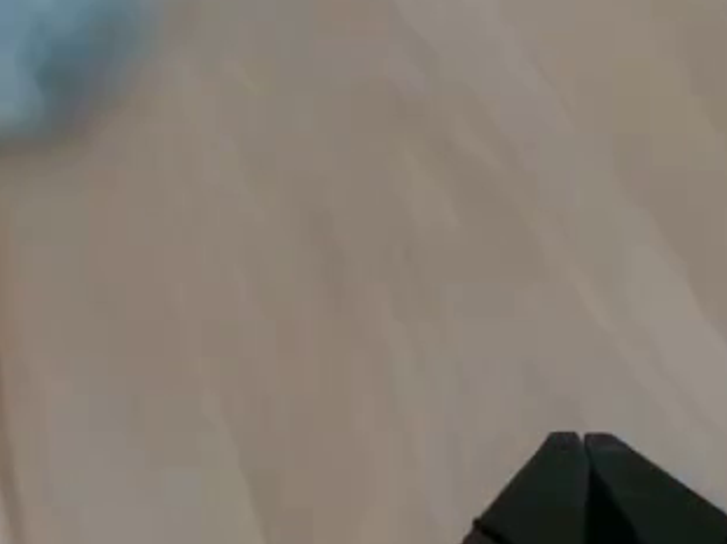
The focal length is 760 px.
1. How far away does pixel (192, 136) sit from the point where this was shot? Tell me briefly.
Maybe 21 cm.
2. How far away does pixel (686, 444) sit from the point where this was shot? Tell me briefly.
Maybe 13 cm.
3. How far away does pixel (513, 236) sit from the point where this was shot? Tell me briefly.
Maybe 16 cm.
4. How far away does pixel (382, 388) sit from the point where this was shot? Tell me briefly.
Maybe 15 cm.
